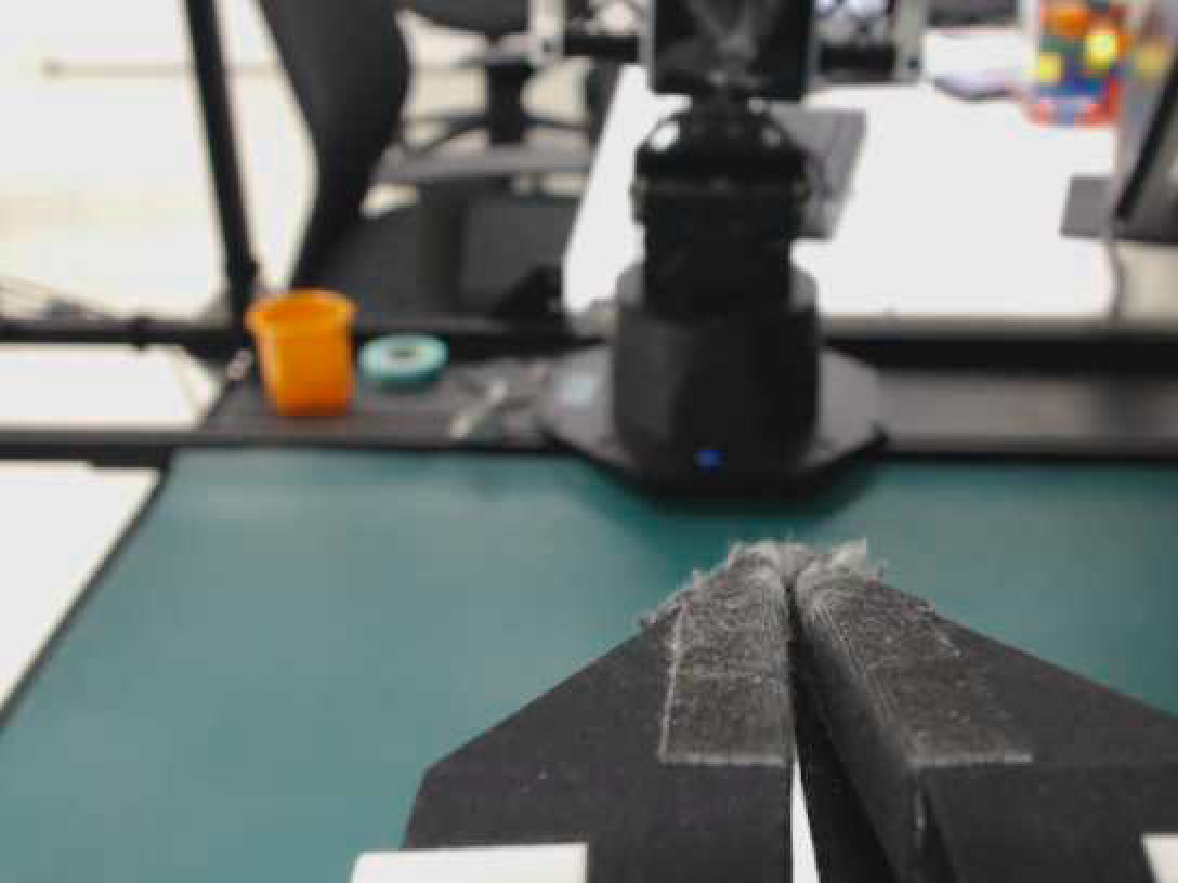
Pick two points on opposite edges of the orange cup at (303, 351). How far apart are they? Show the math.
Actual size: about 5.8 cm
Opposite edges: (256, 351), (354, 351)
Size in the image = 354 - 256 = 98 px
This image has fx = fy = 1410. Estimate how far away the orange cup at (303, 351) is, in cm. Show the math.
Depth = focal length * actual size / size in the image = 1410 * 5.8 / 98 = 83.4 cm
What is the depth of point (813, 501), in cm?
80.9
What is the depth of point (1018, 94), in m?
1.669
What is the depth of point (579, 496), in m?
0.803
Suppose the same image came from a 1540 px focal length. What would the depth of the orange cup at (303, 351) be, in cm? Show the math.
Depth = focal length * actual size / size in the image = 1540 * 5.8 / 98 = 91.1 cm
